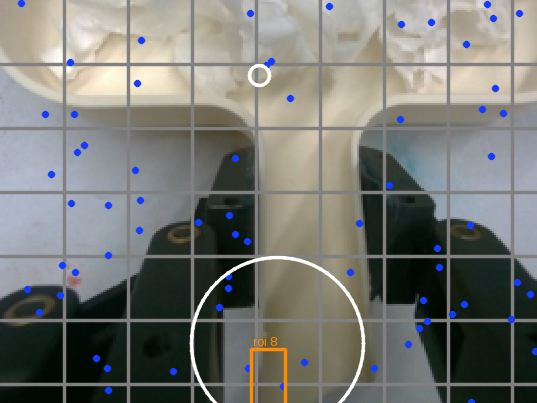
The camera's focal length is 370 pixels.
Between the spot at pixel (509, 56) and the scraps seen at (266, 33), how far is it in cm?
7.3 cm.
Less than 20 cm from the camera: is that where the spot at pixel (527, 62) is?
Yes.
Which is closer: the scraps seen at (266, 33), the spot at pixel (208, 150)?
The scraps seen at (266, 33).
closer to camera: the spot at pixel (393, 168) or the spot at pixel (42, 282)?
The spot at pixel (393, 168).
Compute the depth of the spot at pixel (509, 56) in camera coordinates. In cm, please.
10.5 cm.
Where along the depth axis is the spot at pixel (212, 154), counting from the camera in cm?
12.4 cm.
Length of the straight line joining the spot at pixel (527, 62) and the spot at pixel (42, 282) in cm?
16.6 cm.
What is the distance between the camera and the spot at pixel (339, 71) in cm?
10.4 cm.
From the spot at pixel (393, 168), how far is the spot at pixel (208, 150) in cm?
6.4 cm.
